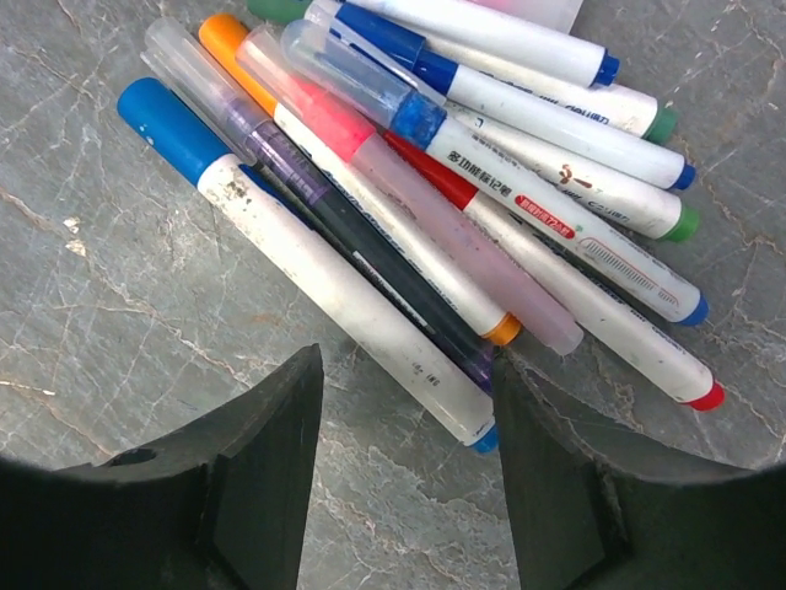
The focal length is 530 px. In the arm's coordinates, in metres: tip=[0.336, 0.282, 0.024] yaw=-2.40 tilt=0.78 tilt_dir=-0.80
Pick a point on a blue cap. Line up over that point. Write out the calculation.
Blue cap: pixel (156, 113)
Where the gripper would land: (406, 356)
Error right in the image ~ -0.070 m
Error up in the image ~ 0.068 m
Image right, in the arm's axes = (cos(yaw), sin(yaw)) = (cos(-2.40), sin(-2.40)) = (-0.737, -0.675)
Image up, in the arm's axes = (-sin(yaw), cos(yaw)) = (0.675, -0.737)
Move = error right * image right + error up * image up = -0.070 * (-0.737, -0.675) + 0.068 * (0.675, -0.737) = (0.097, -0.003) m
New position = tip + move = (0.336, 0.282) + (0.097, -0.003) = (0.433, 0.279) m
Length of the move = sqrt(0.097**2 + (-0.003)**2) = 0.097 m
Lined up before the move (within 0.02 m)? 0.097 >= 0.02, so no
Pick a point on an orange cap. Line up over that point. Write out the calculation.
Orange cap: pixel (221, 33)
Where the gripper would land: (406, 356)
Error right in the image ~ -0.051 m
Error up in the image ~ 0.089 m
Image right, in the arm's axes = (cos(yaw), sin(yaw)) = (cos(-2.40), sin(-2.40)) = (-0.737, -0.675)
Image up, in the arm's axes = (-sin(yaw), cos(yaw)) = (0.675, -0.737)
Move = error right * image right + error up * image up = -0.051 * (-0.737, -0.675) + 0.089 * (0.675, -0.737) = (0.098, -0.031) m
New position = tip + move = (0.336, 0.282) + (0.098, -0.031) = (0.434, 0.251) m
Length of the move = sqrt(0.098**2 + (-0.031)**2) = 0.103 m
Lined up before the move (within 0.02 m)? 0.103 >= 0.02, so no
